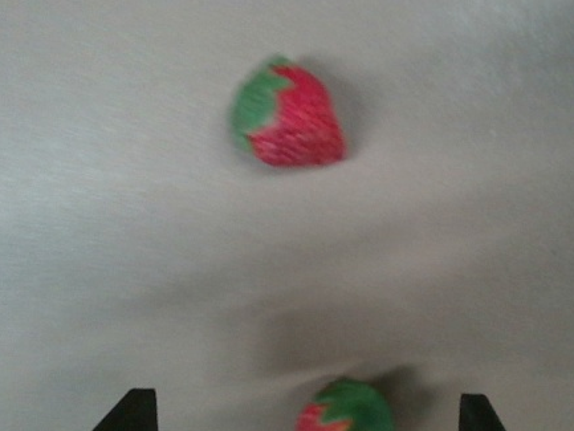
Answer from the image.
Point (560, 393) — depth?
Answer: The depth is 17.0 cm.
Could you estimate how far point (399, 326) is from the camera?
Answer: It's 17.5 cm away.
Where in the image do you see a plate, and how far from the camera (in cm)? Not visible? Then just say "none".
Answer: none
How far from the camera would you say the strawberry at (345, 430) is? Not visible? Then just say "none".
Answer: That's 15.7 cm.
